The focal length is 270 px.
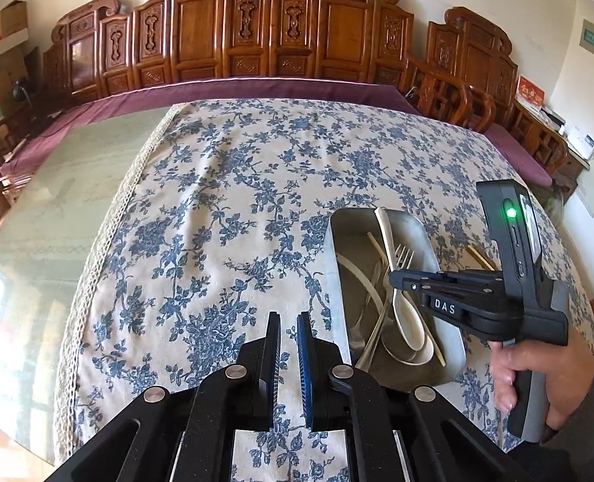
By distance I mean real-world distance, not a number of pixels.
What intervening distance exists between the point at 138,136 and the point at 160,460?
2.066ft

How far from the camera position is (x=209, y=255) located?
31.4cm

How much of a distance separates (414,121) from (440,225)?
415mm

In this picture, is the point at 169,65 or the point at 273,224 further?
the point at 169,65

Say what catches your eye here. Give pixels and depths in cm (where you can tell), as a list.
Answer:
- cream spoon (404, 310): 25.5 cm
- tray (335, 272)

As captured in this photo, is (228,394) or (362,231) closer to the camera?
(228,394)

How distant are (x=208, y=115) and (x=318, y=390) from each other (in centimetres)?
62.4

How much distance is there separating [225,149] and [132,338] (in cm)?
36.0

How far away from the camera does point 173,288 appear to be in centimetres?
28.1

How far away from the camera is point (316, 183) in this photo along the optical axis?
414 millimetres

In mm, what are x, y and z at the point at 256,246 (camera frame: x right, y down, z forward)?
(-51, 7, 330)

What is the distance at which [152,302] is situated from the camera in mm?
268

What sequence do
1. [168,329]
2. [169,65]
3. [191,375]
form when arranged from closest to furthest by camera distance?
[191,375], [168,329], [169,65]

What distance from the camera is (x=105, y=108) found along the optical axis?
890mm

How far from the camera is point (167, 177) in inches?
15.93

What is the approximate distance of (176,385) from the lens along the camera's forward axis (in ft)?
0.704

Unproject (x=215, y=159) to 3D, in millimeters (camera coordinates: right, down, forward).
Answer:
(-139, -141, 429)

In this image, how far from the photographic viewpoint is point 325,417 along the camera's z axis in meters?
0.061
